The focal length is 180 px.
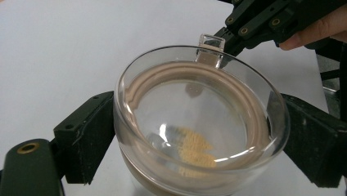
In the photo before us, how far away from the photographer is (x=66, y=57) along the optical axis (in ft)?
0.750

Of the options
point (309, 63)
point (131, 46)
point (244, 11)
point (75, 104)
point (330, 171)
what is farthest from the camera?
point (309, 63)

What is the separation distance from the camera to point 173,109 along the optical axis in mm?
100

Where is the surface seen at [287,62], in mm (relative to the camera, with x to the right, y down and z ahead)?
(177, -55, 274)

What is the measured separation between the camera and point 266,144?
8.2cm

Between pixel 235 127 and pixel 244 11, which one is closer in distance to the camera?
pixel 235 127

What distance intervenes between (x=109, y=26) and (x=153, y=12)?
0.274ft

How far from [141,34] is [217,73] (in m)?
0.207

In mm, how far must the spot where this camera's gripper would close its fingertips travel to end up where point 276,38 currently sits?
89

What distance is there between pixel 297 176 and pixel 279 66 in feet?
0.524

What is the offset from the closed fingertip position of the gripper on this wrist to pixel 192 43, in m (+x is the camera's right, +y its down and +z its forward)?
(0.019, -0.088, 0.163)

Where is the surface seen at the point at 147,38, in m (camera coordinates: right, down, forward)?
(-0.039, -0.092, 0.269)

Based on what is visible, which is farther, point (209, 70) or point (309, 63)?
point (309, 63)

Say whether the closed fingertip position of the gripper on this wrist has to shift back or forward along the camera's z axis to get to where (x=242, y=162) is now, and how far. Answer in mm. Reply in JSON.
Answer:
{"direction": "back", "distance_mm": 31}

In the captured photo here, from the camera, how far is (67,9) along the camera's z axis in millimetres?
288

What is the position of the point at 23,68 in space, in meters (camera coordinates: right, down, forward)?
(-0.179, -0.035, 0.210)

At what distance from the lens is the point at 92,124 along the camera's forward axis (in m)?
0.074

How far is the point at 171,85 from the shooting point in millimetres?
99

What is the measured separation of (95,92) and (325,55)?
1447mm

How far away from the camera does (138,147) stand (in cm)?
7.2

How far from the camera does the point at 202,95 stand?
0.334ft

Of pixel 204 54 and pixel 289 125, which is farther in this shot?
pixel 204 54

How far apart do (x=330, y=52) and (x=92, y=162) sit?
1.484 m

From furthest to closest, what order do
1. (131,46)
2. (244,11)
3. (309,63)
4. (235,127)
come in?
(309,63) > (131,46) > (244,11) > (235,127)

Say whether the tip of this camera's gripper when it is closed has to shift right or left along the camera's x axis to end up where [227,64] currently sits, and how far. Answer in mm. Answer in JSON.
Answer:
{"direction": "right", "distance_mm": 23}

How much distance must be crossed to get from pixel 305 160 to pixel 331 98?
4.647 feet

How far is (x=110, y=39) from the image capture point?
25.8 cm
